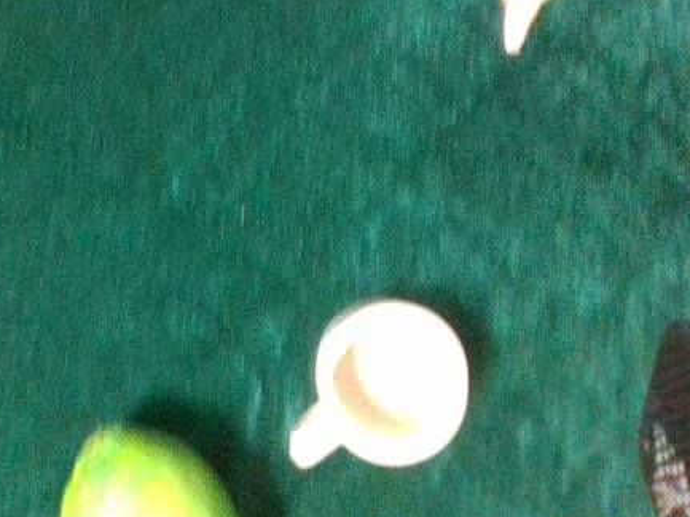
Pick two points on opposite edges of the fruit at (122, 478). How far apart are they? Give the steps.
Actual size ~ 6.0 cm
Edges: (69, 478), (219, 478)
Size in the image = 219 - 69 = 150 px
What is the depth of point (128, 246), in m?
0.406
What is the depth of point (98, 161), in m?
0.409
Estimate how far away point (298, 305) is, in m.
0.404
